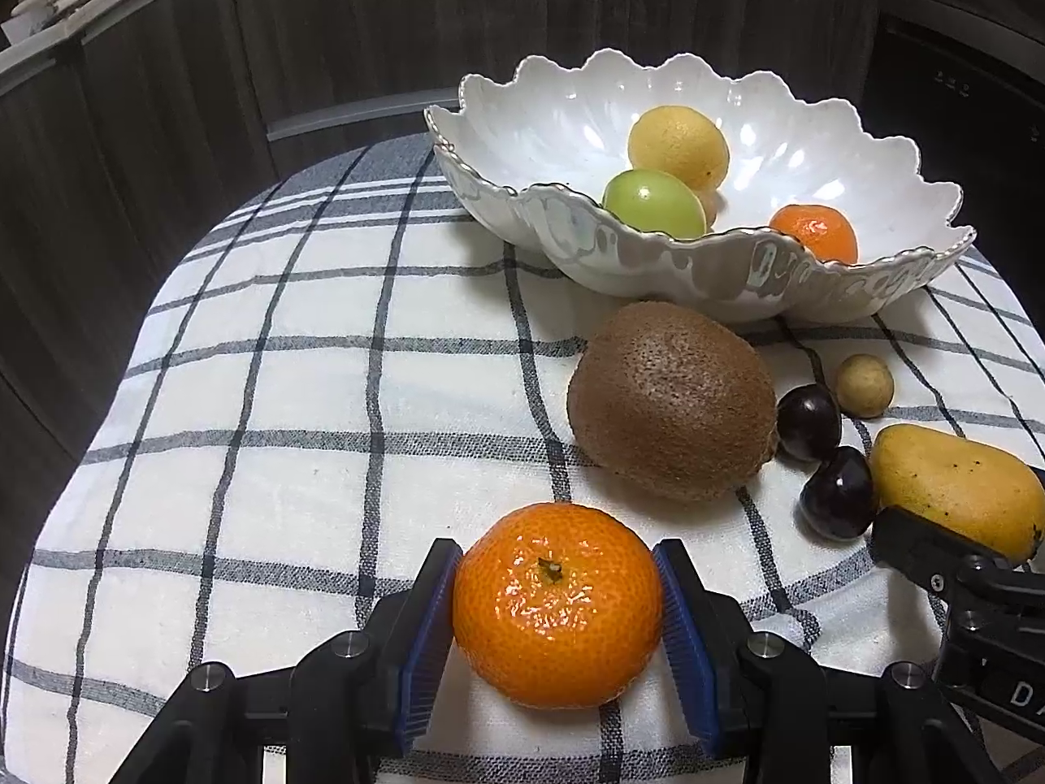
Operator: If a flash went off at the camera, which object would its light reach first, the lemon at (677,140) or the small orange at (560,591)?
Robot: The small orange.
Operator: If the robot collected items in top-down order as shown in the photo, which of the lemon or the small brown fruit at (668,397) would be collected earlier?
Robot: The lemon.
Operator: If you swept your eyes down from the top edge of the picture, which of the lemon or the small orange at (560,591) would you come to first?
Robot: The lemon.
